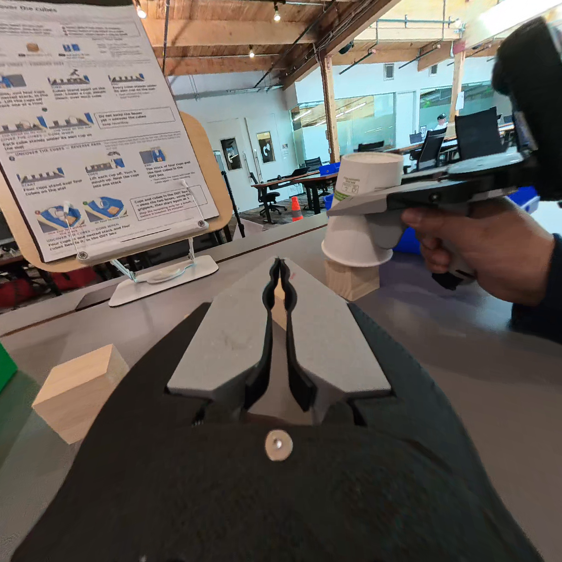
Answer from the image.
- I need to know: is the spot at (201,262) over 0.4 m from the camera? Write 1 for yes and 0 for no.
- 1
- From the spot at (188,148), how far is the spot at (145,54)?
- Around 0.191 m.
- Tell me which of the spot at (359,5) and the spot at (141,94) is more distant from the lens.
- That's the spot at (359,5).
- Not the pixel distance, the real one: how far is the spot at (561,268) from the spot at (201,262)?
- ~0.589 m
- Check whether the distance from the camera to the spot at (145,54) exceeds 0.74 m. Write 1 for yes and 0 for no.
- 0
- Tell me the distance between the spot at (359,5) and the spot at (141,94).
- The distance is about 5.750 m.
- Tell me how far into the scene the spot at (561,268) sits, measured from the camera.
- The camera is 0.175 m from the spot at (561,268).
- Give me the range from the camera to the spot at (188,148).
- Its depth is about 0.456 m.
